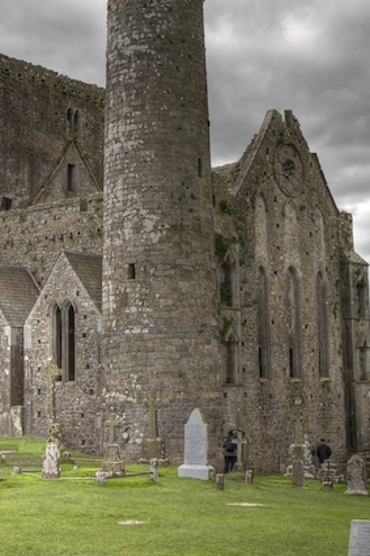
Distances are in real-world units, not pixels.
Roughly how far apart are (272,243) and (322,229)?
14.5 ft

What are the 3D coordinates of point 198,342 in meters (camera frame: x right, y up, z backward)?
(0.42, -2.02, -27.05)

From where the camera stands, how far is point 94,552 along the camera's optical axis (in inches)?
494

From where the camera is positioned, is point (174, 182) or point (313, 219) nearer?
point (174, 182)

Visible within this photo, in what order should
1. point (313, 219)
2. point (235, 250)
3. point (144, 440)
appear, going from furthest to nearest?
point (313, 219) → point (235, 250) → point (144, 440)

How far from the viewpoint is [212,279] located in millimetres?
28025

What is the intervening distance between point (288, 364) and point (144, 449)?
1151cm

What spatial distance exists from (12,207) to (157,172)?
1602cm

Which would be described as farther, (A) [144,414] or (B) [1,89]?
(B) [1,89]

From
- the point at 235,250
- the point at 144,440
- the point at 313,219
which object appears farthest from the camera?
the point at 313,219

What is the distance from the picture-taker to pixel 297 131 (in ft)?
130

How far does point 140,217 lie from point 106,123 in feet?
12.6

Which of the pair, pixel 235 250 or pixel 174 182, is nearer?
pixel 174 182

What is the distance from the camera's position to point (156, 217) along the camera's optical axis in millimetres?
27359

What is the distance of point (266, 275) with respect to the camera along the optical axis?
35.9 meters

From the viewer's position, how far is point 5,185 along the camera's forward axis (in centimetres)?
4161

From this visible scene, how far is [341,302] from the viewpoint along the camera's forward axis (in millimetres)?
40513

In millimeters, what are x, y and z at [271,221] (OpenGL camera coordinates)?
(3737, 2437, -36693)

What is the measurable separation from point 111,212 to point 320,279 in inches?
565

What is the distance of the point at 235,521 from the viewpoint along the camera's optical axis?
15.9 metres

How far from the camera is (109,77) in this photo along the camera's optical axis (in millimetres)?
28965

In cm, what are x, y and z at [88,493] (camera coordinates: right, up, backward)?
(-205, -459, -1847)

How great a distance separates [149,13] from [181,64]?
2.00 meters
